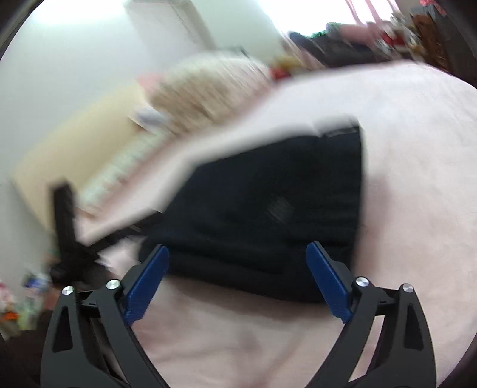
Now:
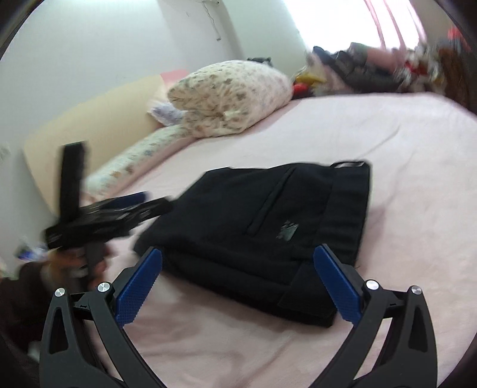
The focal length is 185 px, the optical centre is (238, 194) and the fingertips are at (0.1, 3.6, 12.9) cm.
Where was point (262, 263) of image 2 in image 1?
[258, 249]
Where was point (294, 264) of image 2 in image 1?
[291, 248]
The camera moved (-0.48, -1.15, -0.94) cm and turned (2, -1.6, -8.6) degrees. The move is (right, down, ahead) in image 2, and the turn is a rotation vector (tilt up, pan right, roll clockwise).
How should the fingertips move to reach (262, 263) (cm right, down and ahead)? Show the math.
Match in image 1: (258, 249)
Lens distortion: small
Without the rotation = (258, 249) rotated by (-2, 1.6, 8.6) degrees = (254, 259)
Shift in x = 254 - 262 = -8 px, too small to triangulate
Estimated depth ~ 16.3 cm
Right of the camera ~ 2.2 cm
Down from the camera ~ 6.4 cm
From the fingertips = (right, down, depth) - fingertips = (2.2, 6.4, 16.3) - (0.1, 3.6, 12.9) = (2.1, 2.8, 3.4) cm
Between the fingers? no
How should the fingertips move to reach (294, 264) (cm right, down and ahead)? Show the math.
Match in image 1: (291, 248)
Lens distortion: small
Without the rotation = (291, 248) rotated by (-2, 1.6, 8.6) degrees = (288, 263)
Shift in x = 288 - 294 = -6 px, too small to triangulate
Estimated depth ~ 15.0 cm
Right of the camera ~ 5.0 cm
Down from the camera ~ 6.2 cm
From the fingertips = (right, down, depth) - fingertips = (5.0, 6.2, 15.0) - (0.1, 3.6, 12.9) = (4.9, 2.6, 2.1) cm
Between the fingers? no
